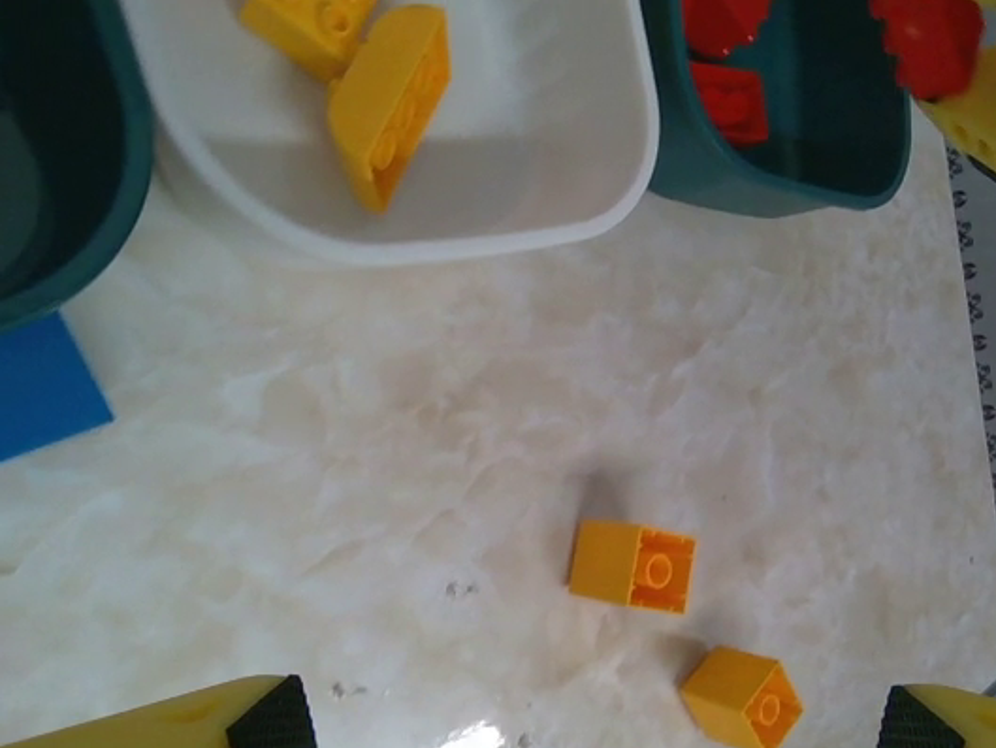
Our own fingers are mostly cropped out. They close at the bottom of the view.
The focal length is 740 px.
Question: Tell me whether the red lego near x=934, y=25 is left or right of the end effector. Format: JSON
Answer: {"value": "right"}

Question: The dark teal container near x=838, y=144 sideways from the fingers: how far, in metres? Format: JSON Count left as positive.
Answer: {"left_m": -0.129}

Question: Let me know the depth of the dark teal container near x=838, y=144. [metres] Format: JSON
Answer: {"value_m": 0.392}

